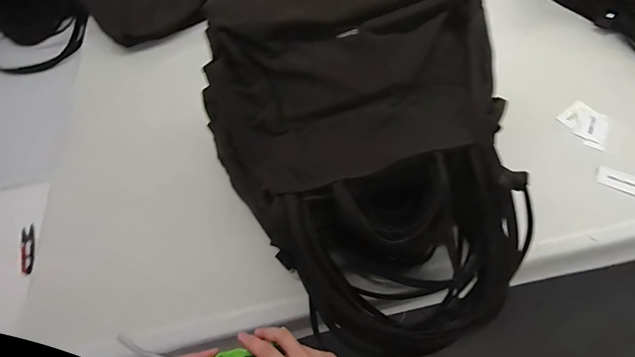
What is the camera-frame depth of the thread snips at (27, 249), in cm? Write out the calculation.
Opposite edges: (28, 226), (27, 275)
Real span parallel to the image plane: about 8.8 cm
Span in the image = sqrt((28 - 27)^2 + (275 - 226)^2) = 49 px
Focal length: about 350 px
Depth = focal length * real span / span in the image = 350 * 8.8 / 49 = 62.9 cm
